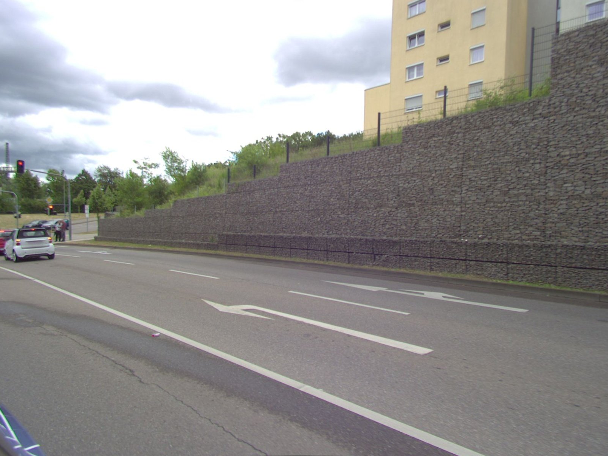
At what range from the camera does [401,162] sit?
11902 millimetres

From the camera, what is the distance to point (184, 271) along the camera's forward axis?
13470mm

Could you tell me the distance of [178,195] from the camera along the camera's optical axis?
3211cm

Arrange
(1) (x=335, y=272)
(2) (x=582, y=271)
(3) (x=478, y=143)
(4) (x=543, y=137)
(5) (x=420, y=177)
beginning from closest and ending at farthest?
1. (2) (x=582, y=271)
2. (4) (x=543, y=137)
3. (3) (x=478, y=143)
4. (5) (x=420, y=177)
5. (1) (x=335, y=272)

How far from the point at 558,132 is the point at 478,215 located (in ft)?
8.29

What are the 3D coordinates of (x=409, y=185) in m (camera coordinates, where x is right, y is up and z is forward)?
(3.21, 1.26, 11.54)

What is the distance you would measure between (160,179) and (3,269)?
688 inches

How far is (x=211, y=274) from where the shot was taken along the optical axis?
12.3m

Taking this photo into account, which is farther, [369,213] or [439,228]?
[369,213]

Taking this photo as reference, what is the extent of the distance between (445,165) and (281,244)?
7049 mm

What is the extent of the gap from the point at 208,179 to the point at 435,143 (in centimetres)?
2391

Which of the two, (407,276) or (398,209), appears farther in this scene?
(398,209)

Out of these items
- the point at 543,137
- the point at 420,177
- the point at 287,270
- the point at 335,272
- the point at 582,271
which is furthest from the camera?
the point at 287,270

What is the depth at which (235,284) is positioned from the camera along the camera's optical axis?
32.8ft

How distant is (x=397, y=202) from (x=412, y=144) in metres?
1.75

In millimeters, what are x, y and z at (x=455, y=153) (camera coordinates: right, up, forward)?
(4212, 2010, 10592)

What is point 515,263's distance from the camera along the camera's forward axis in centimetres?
894

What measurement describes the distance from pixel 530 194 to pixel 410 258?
350 centimetres

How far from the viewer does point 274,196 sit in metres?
16.2

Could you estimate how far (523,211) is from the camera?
9.12m

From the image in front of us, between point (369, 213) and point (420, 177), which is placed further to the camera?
point (369, 213)

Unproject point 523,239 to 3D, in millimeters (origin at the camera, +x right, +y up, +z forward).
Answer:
(5242, -260, 9092)

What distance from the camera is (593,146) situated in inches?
325
